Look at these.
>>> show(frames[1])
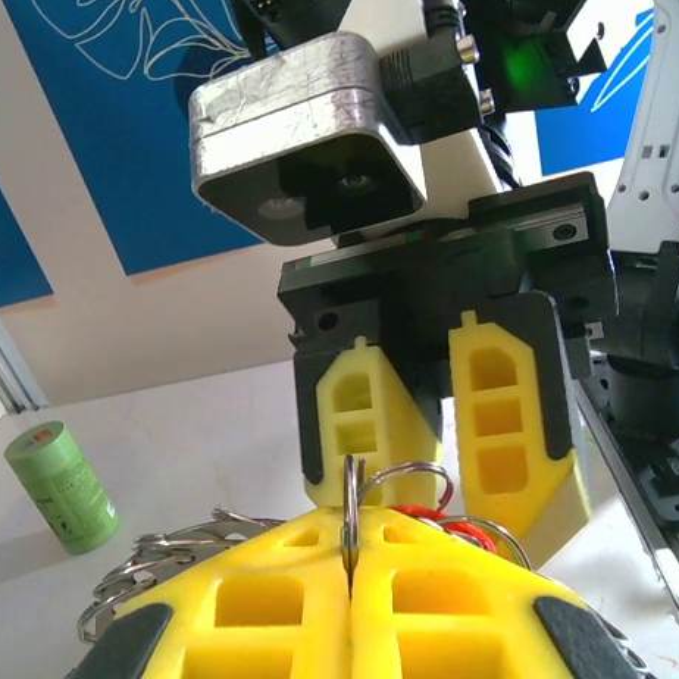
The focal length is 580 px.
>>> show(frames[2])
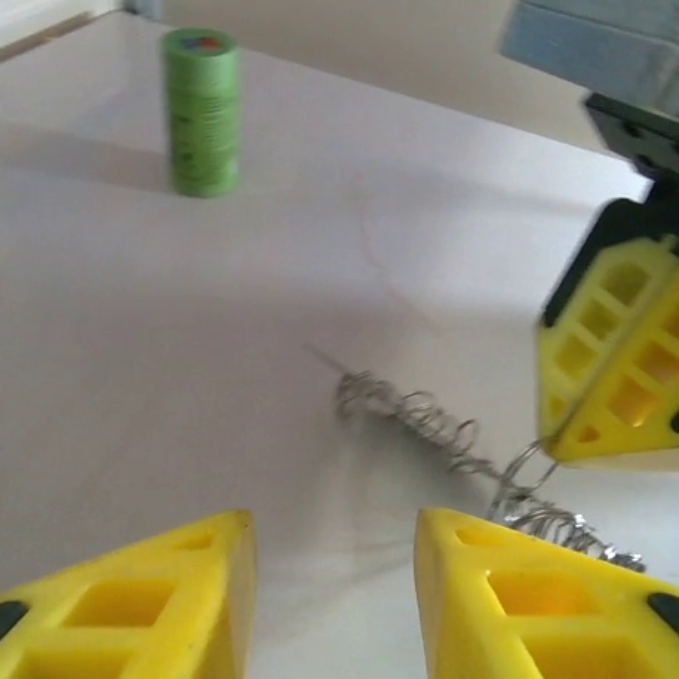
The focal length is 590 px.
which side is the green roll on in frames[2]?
left
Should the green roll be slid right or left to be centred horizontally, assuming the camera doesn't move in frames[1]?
right
